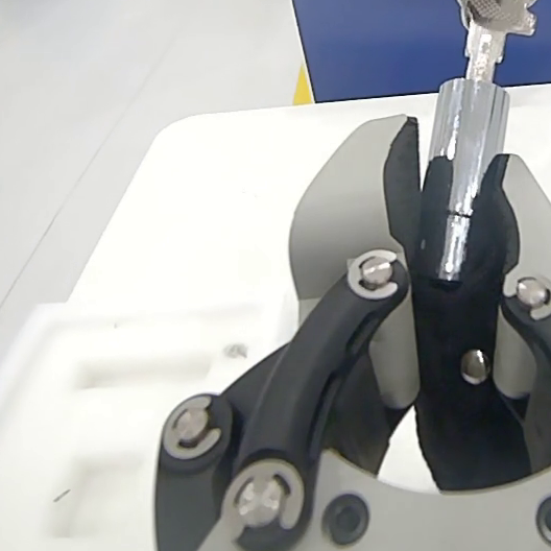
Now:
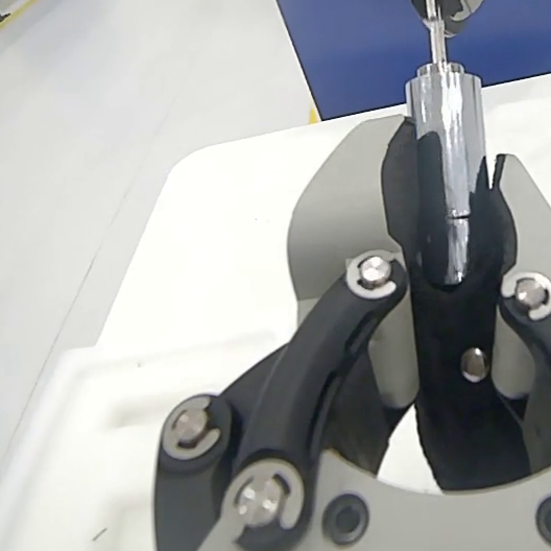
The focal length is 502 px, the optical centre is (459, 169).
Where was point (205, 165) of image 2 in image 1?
[193, 133]
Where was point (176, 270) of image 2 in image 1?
[157, 236]
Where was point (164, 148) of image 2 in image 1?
[139, 115]
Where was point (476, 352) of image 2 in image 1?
moved
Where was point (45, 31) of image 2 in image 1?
out of view
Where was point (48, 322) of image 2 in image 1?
out of view
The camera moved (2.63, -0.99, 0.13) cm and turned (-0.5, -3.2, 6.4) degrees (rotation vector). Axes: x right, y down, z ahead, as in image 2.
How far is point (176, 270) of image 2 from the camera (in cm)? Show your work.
Match in image 1: (157, 236)
Lens distortion: too large to triangulate
Estimated depth ≈ 51.2 cm
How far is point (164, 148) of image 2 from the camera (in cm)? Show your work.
Match in image 1: (139, 115)
Lens distortion: too large to triangulate
Estimated depth ≈ 182.2 cm
